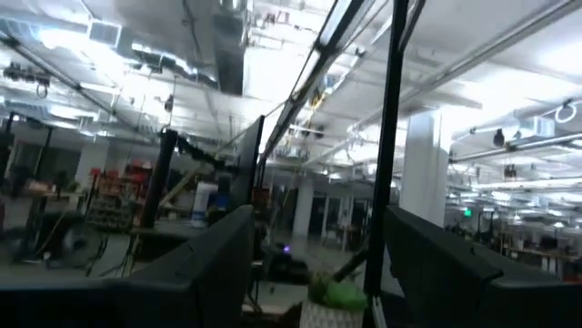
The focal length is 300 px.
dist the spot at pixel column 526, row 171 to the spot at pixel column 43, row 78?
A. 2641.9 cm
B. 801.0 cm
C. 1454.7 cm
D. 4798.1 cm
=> B. 801.0 cm
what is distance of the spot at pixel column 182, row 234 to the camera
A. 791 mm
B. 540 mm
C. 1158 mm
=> C. 1158 mm
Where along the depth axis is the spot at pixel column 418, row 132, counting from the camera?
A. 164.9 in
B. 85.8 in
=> A. 164.9 in
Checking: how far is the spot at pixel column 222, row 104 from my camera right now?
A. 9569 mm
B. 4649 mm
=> B. 4649 mm
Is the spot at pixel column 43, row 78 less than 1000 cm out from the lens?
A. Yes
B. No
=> A. Yes
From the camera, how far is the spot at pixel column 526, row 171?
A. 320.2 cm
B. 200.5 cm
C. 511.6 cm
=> C. 511.6 cm
